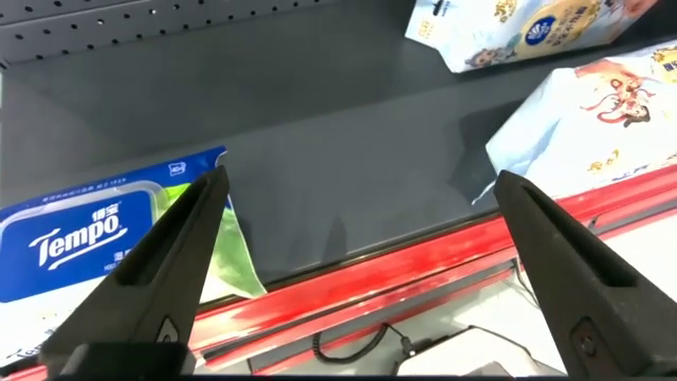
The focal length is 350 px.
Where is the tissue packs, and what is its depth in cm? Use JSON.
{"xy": [603, 116], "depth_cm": 23.8}
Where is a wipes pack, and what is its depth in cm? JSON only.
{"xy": [73, 238], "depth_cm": 23.5}
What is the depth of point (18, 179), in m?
0.310
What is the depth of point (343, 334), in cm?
114.6
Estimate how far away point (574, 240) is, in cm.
9.6
